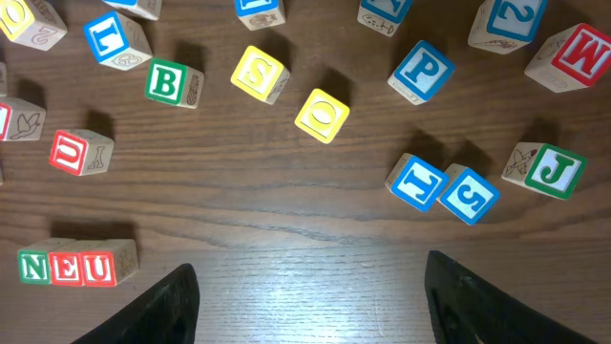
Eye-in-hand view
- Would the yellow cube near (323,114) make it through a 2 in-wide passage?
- yep
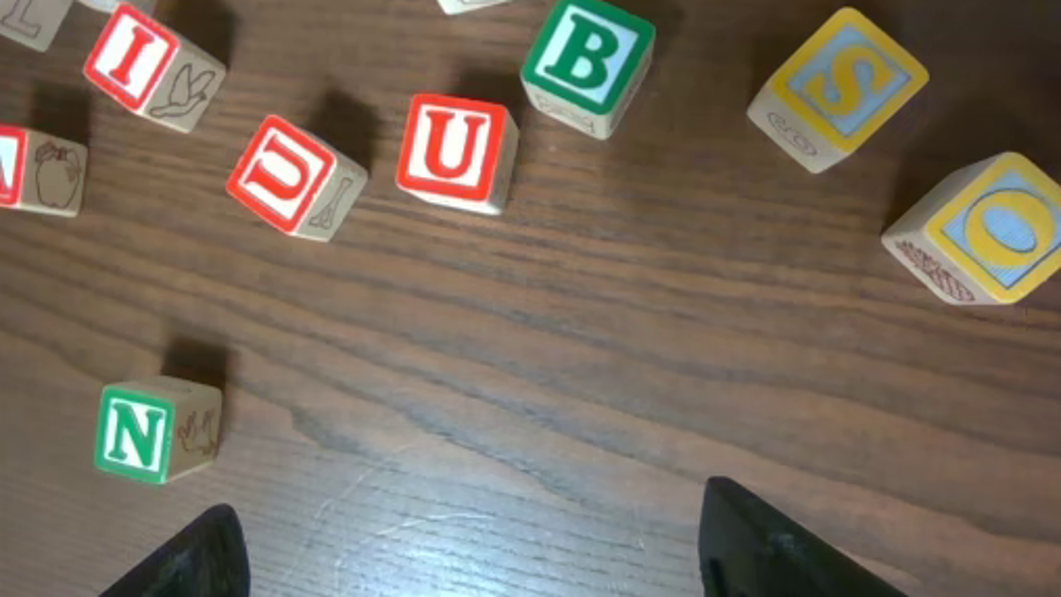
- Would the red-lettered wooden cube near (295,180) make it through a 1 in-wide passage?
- nope
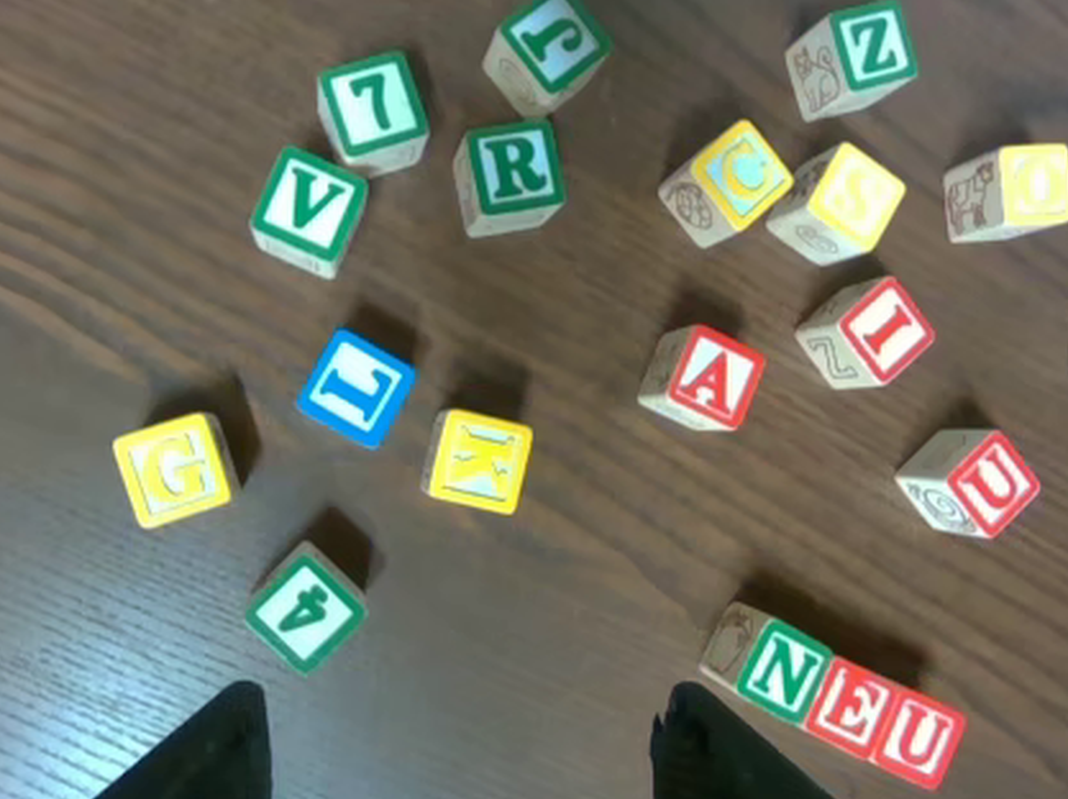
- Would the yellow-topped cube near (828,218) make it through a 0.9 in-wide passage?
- nope
